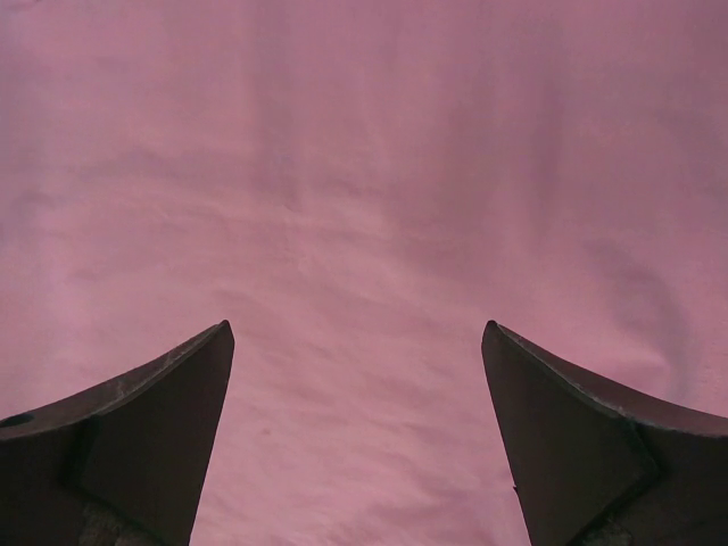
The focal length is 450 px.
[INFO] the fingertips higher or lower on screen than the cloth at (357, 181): lower
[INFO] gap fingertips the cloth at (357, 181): 11.5 centimeters
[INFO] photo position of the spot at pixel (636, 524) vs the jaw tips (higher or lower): lower
